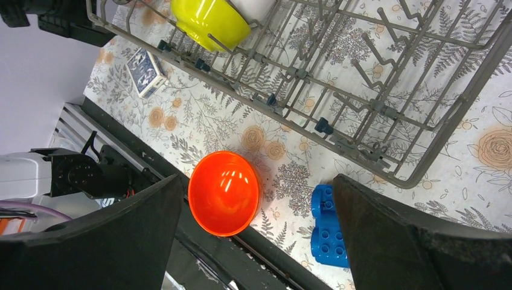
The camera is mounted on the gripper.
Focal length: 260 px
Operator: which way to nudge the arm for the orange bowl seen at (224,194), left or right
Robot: left
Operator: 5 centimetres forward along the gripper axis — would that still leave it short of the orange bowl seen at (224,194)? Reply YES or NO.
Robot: YES
